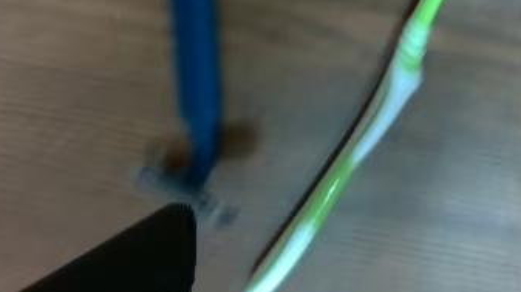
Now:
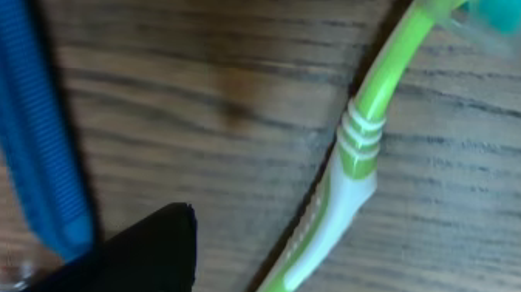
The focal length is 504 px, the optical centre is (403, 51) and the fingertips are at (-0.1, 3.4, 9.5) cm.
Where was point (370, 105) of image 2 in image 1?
[422, 19]
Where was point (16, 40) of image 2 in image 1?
out of view
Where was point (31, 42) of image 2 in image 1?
out of view
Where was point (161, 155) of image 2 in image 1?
[274, 64]
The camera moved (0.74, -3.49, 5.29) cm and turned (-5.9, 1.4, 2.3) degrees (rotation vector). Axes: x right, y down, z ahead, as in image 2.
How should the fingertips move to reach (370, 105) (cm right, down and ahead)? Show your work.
Match in image 1: (422, 19)
Lens distortion: small
Without the rotation = (422, 19) rotated by (5.9, -1.4, -2.3) degrees = (407, -34)
Shift in y = -34 - 105 = -139 px
Pixels from centre = -34 - 51 = -85 px
Depth = (focal length * move down - pixels from centre * move ahead) / shift = (504 * (-3.49) - (-85) * 5.29) / (-139) = (-1758.96 - (-449.65)) / (-139) = -1309.31 / (-139) = 9.4 cm
Right of the camera = (x - centre x) * depth / focal length = (370 - 403) * 9.4 / 504 = -0.6 cm
Down from the camera = (y - centre y) * depth / focal length = (105 - 51) * 9.4 / 504 = 1.0 cm
Offset = (right, down, depth) - fingertips = (-0.6, 1.0, 9.4) - (-0.1, 3.4, 9.5) = (-0.5, -2.4, -0.1) cm
Would closing now pinch that exact spot? no
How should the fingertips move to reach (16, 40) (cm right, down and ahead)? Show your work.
Match in image 1: out of view, so can't triangulate
Estimated depth: about 9.6 cm
Right of the camera: about -7.5 cm
Down from the camera: about -0.2 cm
Offset = (right, down, depth) - fingertips = (-7.5, -0.2, 9.6) - (-0.1, 3.4, 9.5) = (-7.4, -3.6, 0.1) cm
Would closing now pinch that exact spot? no
